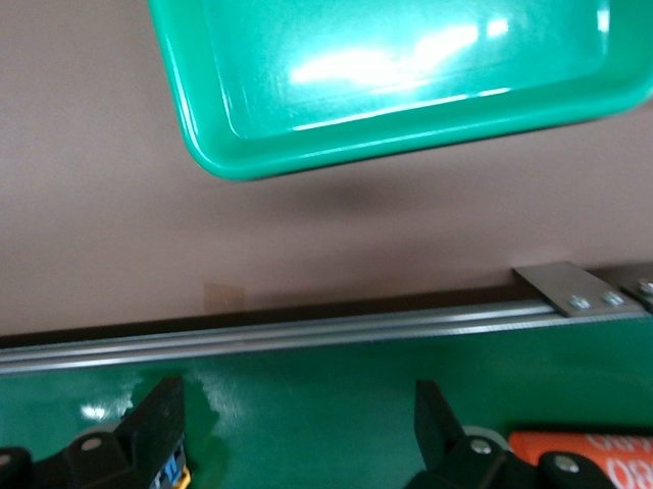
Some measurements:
> Let me know whether the green tray located at (408, 92) is farther from the camera than 50 cm. True or false?
False
> what is distance between the green tray located at (408, 92) and the point at (236, 408)
Answer in centimetres. No need to be exact. Tell me briefly.
Estimated: 20 cm.
> Give the 3D distance separating the point at (62, 99) and the point at (469, 302). Answer in centimetres. No need to be exact. Tell me briefly.
Around 29 cm, point to point.
> I'd like to know the distance between the point at (397, 127) and the point at (59, 428). Answer in centimetres. No need to be exact. Tell me briefly.
Looks like 26 cm.
> how far away is the point at (132, 316) from the camera in this shot
Answer in centimetres. No need to be exact. Answer in a sentence.
The depth is 28 cm.
> Quick one: depth of the point at (62, 99) (centimetres)? No need to be exact. Tell me briefly.
Looks like 25 cm.
